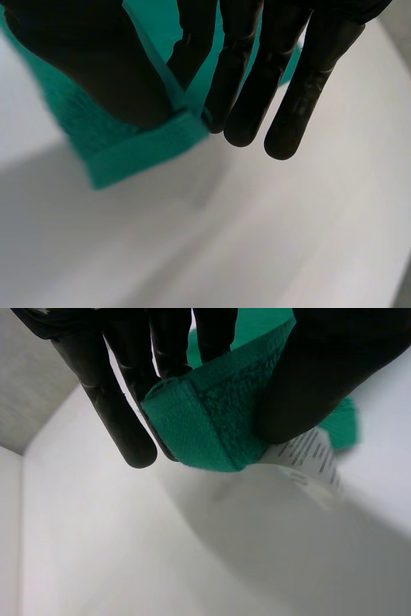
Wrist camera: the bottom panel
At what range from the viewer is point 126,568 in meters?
0.209

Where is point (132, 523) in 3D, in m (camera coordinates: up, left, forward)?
(-0.056, 0.069, 0.233)

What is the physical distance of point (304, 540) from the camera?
14.0cm

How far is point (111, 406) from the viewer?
115 mm

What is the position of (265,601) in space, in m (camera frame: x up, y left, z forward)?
(-0.075, -0.032, 0.136)

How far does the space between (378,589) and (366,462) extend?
6.6cm

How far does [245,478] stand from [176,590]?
0.091m

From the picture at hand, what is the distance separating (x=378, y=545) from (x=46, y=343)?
2.243 ft

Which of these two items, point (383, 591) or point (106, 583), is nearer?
point (383, 591)

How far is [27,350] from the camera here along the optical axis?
53.9cm

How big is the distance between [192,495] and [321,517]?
0.100 metres

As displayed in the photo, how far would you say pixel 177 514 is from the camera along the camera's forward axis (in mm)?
205

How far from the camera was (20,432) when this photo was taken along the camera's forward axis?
0.598m

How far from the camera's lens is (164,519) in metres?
0.210

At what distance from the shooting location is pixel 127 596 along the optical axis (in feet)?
0.635

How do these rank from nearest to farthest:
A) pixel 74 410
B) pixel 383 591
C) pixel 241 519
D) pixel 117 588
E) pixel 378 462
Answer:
pixel 383 591 < pixel 378 462 < pixel 241 519 < pixel 117 588 < pixel 74 410

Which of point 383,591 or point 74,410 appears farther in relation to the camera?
point 74,410

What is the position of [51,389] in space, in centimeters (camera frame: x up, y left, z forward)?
(17.8, 36.8, 59.3)

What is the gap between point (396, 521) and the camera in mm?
120

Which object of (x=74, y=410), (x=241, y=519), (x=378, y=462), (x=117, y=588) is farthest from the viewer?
(x=74, y=410)

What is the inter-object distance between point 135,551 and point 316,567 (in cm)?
14.4

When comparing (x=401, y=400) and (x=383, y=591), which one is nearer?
(x=383, y=591)

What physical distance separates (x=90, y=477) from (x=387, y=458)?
31.8cm
